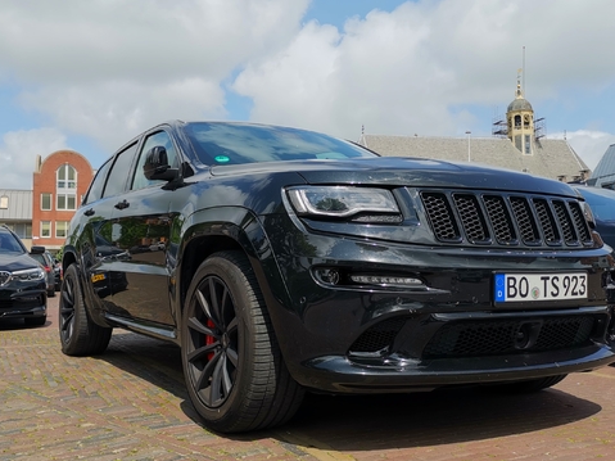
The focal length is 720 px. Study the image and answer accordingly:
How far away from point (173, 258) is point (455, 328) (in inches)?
65.7

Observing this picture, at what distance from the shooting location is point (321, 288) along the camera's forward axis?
2924mm

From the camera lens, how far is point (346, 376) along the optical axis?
288 cm

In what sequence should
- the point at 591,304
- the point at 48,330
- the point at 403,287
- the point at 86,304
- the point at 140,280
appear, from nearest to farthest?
the point at 403,287, the point at 591,304, the point at 140,280, the point at 86,304, the point at 48,330

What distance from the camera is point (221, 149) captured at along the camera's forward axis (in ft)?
14.0

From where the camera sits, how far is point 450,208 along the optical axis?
3133 mm

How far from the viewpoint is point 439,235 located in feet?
10.0

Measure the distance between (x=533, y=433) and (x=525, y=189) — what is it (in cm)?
116

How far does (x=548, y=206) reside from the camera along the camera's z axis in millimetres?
3481

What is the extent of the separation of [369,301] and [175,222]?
4.98ft

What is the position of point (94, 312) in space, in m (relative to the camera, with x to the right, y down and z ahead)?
(-1.68, 0.65, 5.57)

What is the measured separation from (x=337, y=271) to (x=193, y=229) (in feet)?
3.53

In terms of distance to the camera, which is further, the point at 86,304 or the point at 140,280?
the point at 86,304

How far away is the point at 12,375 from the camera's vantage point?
16.8 feet

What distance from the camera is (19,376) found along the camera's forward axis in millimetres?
5050

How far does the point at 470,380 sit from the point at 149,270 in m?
2.15

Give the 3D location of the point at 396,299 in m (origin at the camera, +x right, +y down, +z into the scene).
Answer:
(0.35, 0.28, 2.89)

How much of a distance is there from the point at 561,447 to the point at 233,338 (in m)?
1.54

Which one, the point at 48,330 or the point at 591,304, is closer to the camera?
the point at 591,304

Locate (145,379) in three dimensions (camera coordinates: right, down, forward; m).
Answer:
(-1.13, 1.04, 4.96)

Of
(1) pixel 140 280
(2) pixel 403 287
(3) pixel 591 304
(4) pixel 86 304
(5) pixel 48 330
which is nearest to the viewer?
(2) pixel 403 287

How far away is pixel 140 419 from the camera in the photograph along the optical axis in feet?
12.3

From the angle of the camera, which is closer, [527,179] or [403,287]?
[403,287]
